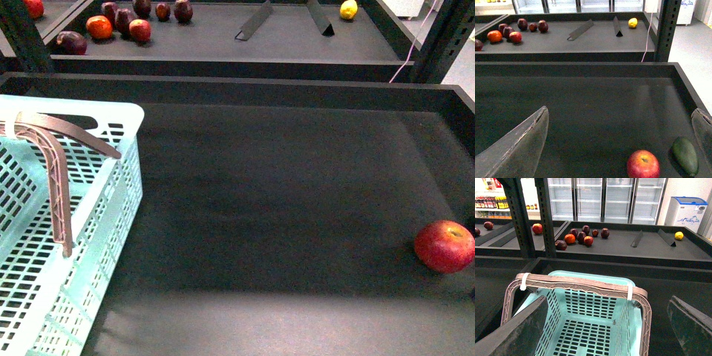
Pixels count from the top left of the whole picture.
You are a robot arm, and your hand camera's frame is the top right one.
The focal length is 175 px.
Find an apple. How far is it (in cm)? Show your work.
Location: (643, 165)
Endpoints: (627, 163), (659, 163)
Apparent size = 659 - 627 = 32 px
True size ~ 7.7 cm
Distance = focal length * true size / apparent size = 175 * 7.7 / 32 = 42.1 cm
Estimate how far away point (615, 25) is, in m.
1.31
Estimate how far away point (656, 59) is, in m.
0.80
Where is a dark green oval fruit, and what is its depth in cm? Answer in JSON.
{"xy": [685, 155], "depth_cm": 45.0}
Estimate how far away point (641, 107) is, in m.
0.66
